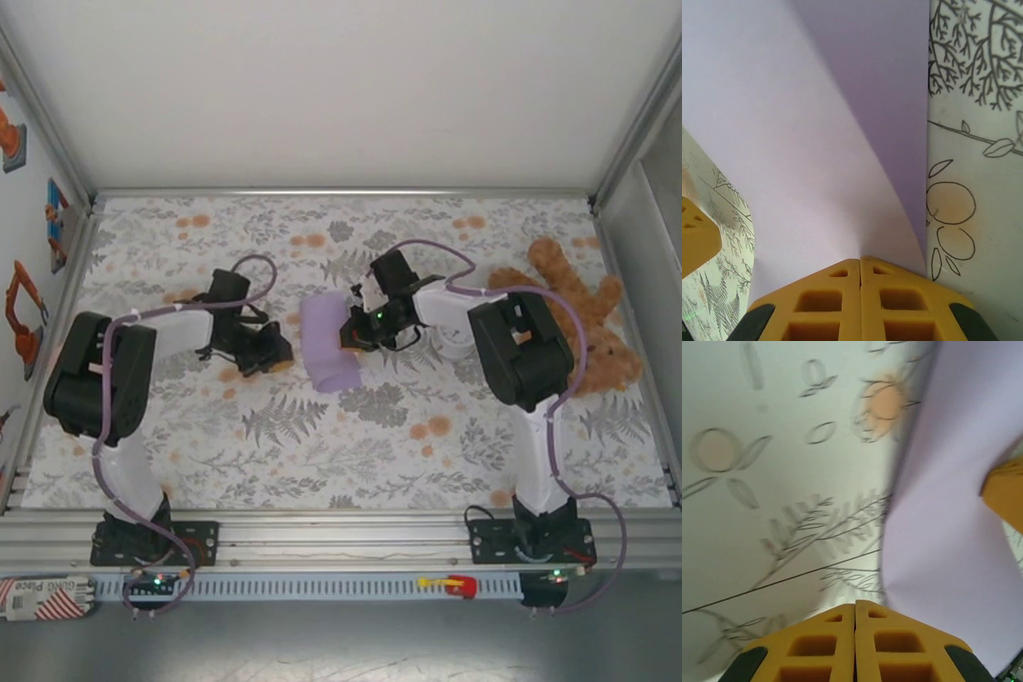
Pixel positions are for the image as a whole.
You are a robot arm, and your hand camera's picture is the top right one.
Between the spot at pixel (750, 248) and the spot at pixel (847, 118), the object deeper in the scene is the spot at pixel (750, 248).
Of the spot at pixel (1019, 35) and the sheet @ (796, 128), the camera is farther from the sheet @ (796, 128).
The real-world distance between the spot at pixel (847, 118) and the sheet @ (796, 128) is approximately 2.5 cm.
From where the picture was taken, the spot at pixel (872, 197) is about 8.1 cm away.
